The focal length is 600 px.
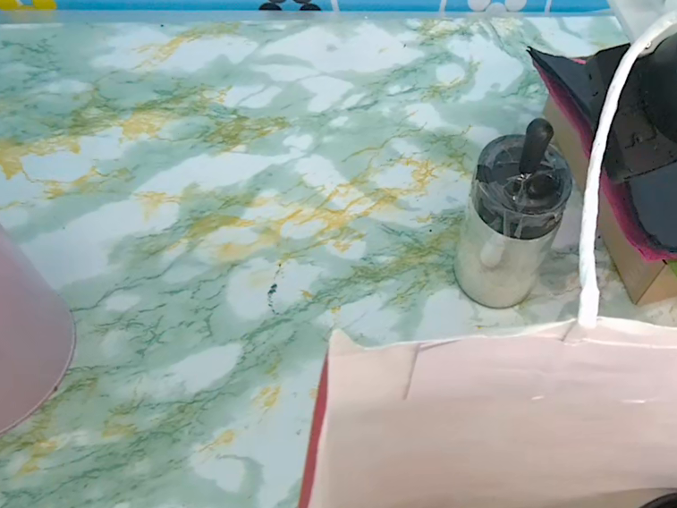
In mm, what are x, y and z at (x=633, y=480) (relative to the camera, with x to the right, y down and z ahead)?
(123, 91, 230)

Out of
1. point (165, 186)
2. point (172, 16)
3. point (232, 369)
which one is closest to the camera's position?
point (232, 369)

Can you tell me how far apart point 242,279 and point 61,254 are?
106 millimetres

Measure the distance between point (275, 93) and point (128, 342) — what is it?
0.219m

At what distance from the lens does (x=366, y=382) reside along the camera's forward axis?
16.0cm

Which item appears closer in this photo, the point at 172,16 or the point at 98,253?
the point at 98,253

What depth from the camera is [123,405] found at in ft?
1.365

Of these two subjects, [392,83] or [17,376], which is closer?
[17,376]

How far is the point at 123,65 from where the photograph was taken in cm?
55.7

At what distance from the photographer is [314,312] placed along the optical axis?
44.3 centimetres

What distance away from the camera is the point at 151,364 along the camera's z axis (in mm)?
429

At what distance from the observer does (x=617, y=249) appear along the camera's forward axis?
0.436 metres

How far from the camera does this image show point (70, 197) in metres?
0.494

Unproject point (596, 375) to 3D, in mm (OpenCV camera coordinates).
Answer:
(71, 32, 157)

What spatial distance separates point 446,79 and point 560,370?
44.3 centimetres

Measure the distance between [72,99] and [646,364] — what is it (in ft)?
1.588

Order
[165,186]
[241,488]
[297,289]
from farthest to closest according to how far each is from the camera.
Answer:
[165,186], [297,289], [241,488]

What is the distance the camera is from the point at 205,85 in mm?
549

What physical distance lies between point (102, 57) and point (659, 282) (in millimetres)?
457

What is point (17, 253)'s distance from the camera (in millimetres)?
392

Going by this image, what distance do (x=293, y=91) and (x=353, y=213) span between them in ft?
0.402

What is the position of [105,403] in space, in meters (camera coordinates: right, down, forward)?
(-0.124, 0.082, 0.418)

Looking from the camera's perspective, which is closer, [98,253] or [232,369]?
[232,369]
